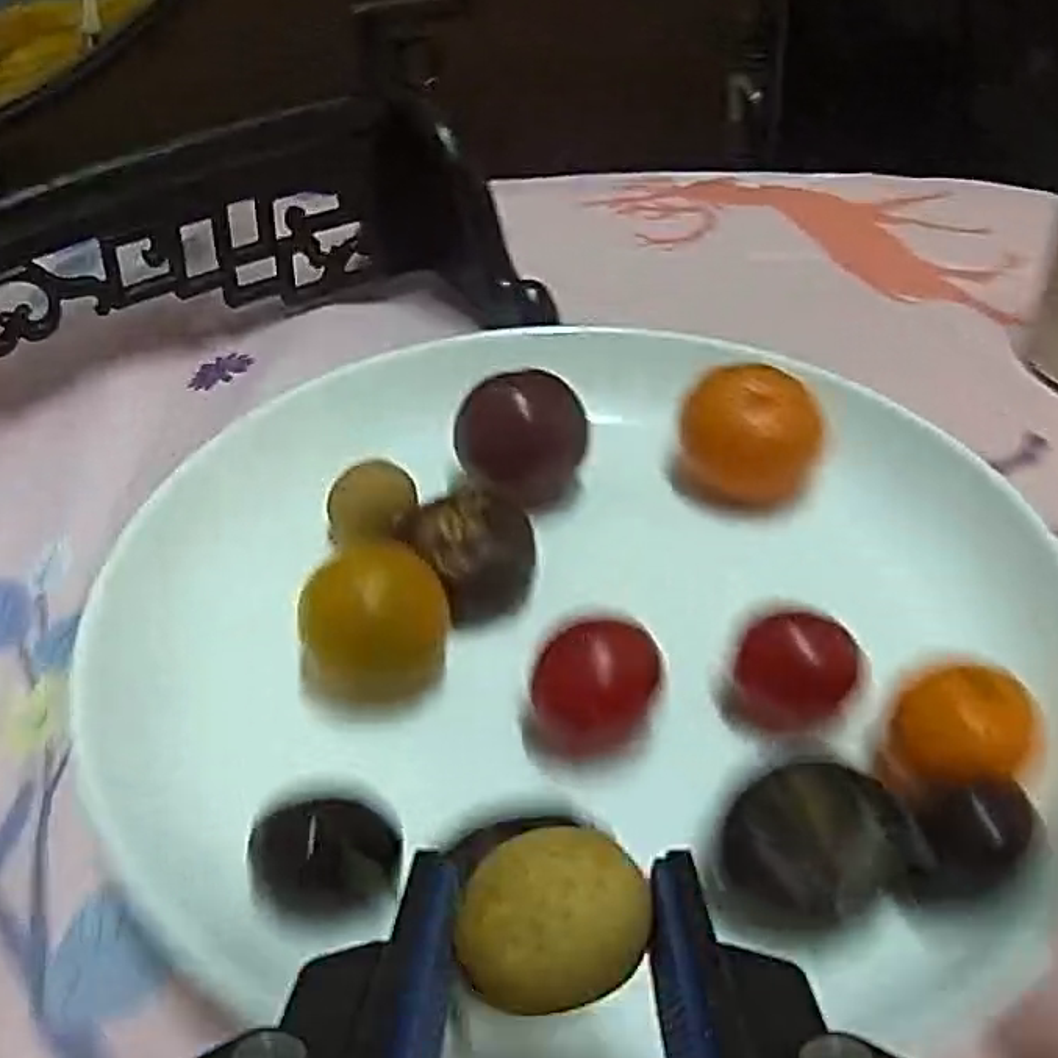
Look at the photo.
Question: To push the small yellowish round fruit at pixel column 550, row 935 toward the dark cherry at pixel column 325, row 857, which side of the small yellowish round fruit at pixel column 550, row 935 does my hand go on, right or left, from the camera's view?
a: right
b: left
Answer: a

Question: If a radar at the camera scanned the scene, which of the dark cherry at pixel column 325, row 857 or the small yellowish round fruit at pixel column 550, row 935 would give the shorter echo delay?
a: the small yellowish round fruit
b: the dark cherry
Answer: a

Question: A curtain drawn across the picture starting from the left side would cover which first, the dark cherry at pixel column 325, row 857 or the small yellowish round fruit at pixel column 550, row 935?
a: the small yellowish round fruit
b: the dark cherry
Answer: b

